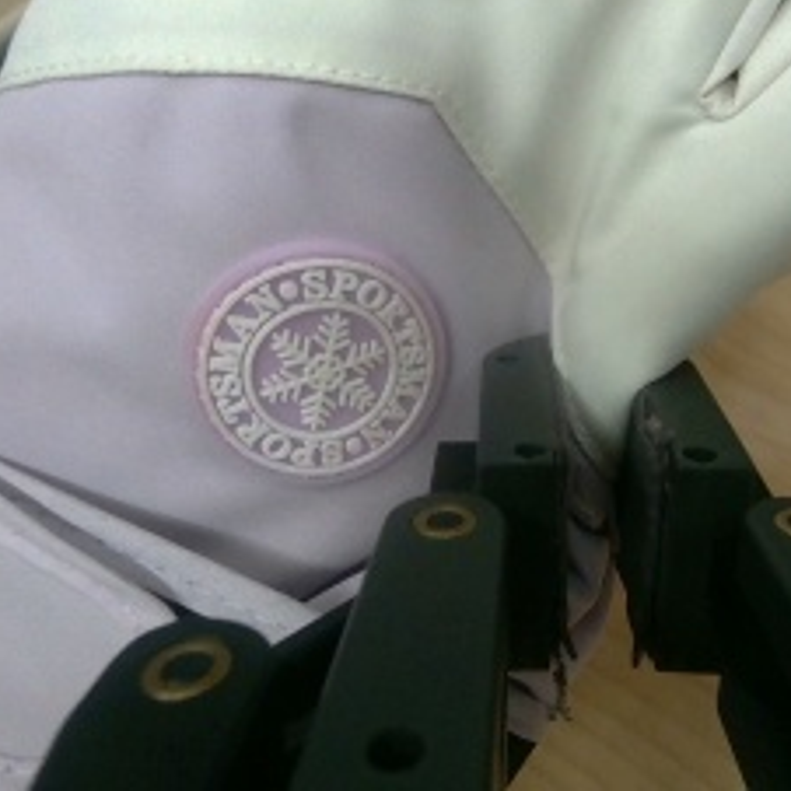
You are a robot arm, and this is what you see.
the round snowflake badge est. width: 28 millimetres.
